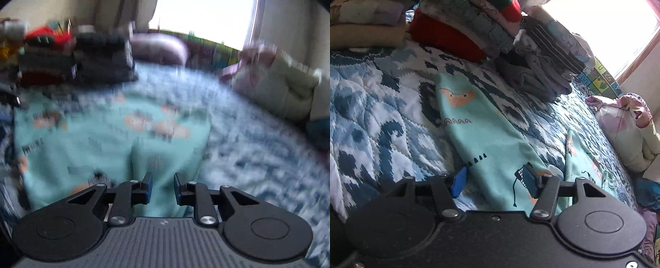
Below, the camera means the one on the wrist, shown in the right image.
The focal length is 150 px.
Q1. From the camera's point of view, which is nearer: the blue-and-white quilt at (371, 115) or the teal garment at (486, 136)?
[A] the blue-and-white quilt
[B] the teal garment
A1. A

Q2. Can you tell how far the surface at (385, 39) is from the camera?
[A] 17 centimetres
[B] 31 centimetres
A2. A

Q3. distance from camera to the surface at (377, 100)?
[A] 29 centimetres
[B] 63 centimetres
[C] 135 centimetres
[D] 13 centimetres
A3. D

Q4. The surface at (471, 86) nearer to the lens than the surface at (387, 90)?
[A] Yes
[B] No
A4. B

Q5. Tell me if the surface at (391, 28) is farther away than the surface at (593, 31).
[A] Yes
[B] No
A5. B

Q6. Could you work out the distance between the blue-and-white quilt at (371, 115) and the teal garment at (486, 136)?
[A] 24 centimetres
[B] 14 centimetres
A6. B

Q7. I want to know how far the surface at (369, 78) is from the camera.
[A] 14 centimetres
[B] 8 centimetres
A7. A

